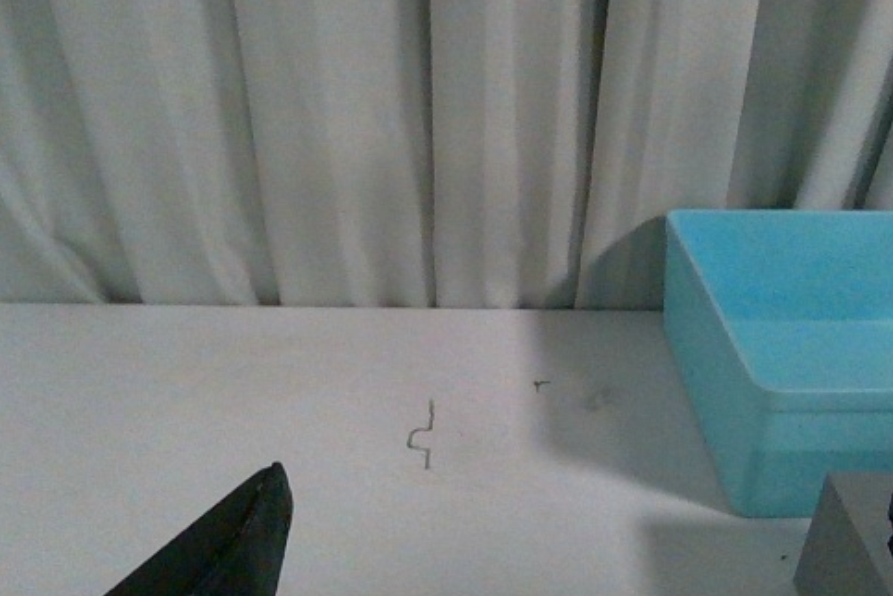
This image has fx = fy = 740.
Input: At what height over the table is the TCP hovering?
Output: Around 265 millimeters.
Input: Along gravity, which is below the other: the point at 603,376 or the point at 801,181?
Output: The point at 603,376.
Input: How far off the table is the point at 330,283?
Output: Around 26 millimeters.
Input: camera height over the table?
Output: Around 338 millimeters.
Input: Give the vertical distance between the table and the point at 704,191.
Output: Around 116 millimeters.
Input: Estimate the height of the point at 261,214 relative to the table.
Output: Around 90 millimeters.
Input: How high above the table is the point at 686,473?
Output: Around 0 millimeters.
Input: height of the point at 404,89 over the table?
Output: Around 194 millimeters.
